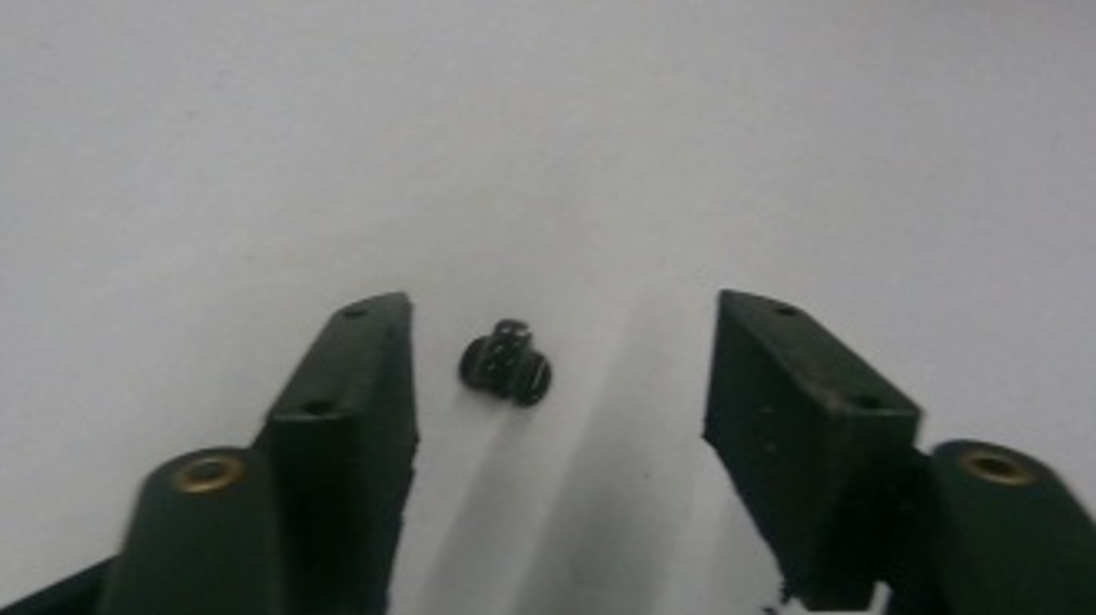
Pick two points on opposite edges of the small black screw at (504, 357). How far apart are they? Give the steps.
Actual span ≈ 2.1 cm
Opposite edges: (468, 345), (550, 373)
Span in the image = sqrt((550 - 468)^2 + (373 - 345)^2) = 87 px
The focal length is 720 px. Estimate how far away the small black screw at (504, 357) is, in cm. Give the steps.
Distance = focal length * actual span / span in the image = 720 * 2.1 / 87 = 17.4 cm
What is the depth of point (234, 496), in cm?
7.1
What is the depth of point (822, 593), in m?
0.086
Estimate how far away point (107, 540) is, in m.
0.118
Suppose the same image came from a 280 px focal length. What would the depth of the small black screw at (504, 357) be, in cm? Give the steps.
Distance = focal length * actual span / span in the image = 280 * 2.1 / 87 = 6.8 cm
